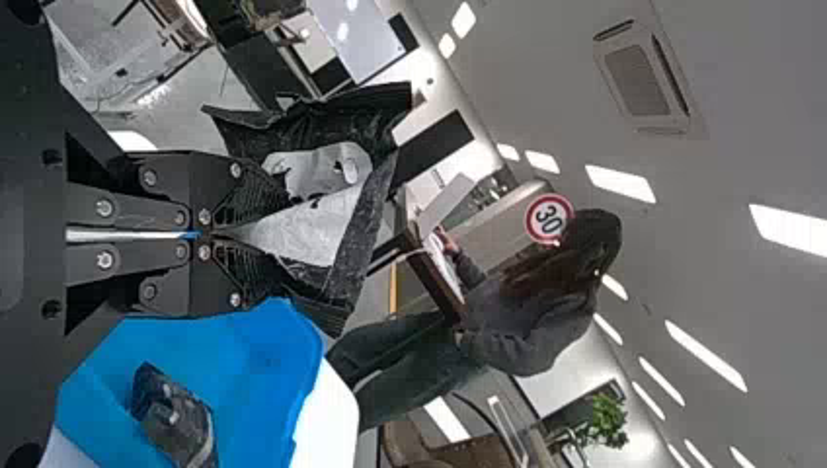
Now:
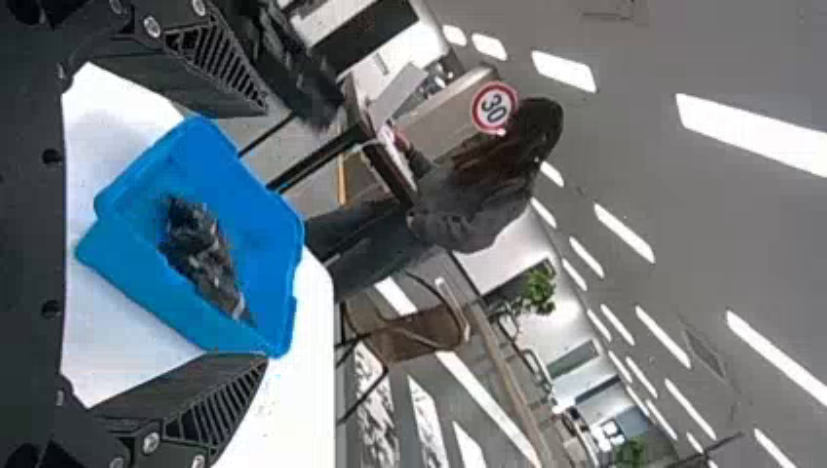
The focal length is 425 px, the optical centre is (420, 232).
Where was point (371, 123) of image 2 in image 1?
[418, 233]
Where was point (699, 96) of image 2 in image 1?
[777, 207]
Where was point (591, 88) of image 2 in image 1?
[651, 200]
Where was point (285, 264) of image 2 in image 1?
[294, 392]
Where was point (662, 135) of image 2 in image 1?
[737, 248]
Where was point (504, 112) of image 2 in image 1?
[559, 223]
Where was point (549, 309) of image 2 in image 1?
[620, 440]
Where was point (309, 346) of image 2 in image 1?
out of view
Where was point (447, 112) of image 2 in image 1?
[501, 222]
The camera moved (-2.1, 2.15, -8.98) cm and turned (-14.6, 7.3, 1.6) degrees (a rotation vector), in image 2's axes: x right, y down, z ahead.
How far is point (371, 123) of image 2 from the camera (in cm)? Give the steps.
Same point in image 1: (418, 233)
Lens distortion: small
Corrected for the turn = (418, 233) rotated by (14.6, -7.3, -1.6) degrees = (361, 123)
Parallax in x = 361 - 371 = -10 px
Pixels from centre = 361 - 420 = -59 px
Depth = (focal length * move right - pixels from centre * move ahead) / parallax = (425 * (-2.1) - (-59) * (-8.98)) / (-10) = (-892.5 - 529.82) / (-10) = -1422.32 / (-10) = 142.2 cm
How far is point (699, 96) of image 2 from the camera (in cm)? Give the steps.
Same point in image 1: (777, 207)
Lens distortion: small
Corrected for the turn = (777, 207) rotated by (14.6, -7.3, -1.6) degrees = (705, 93)
Parallax in x = 705 - 699 = 6 px, too small to triangulate
Estimated depth: about 278.5 cm
